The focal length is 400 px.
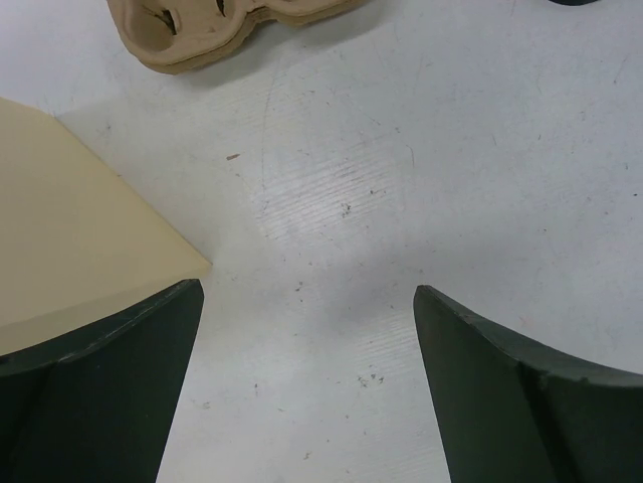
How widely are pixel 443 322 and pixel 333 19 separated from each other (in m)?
0.312

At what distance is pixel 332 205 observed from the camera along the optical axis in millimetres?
346

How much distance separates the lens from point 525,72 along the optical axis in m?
0.321

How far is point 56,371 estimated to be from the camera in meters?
0.071

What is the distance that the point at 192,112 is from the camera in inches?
14.04

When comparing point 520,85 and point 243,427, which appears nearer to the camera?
point 520,85

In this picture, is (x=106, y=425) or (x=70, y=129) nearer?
(x=106, y=425)

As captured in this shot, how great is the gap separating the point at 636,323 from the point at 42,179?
46.0 cm

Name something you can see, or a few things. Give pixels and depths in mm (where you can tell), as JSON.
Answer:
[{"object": "tan pulp cup carrier", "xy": [201, 30]}, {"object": "brown paper bag", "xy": [60, 231], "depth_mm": 225}]

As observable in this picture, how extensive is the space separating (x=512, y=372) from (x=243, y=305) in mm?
305

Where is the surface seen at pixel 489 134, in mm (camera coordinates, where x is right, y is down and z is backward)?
(142, -93, -327)

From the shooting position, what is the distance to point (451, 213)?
1.095ft

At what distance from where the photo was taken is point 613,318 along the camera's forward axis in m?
0.323

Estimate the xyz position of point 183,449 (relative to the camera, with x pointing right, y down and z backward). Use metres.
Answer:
(-0.130, 0.194, -0.374)

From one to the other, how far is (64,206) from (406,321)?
271mm

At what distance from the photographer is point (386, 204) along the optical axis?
340 mm

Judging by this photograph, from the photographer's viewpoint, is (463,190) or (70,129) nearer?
(463,190)

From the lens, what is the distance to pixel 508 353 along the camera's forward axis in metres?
0.083
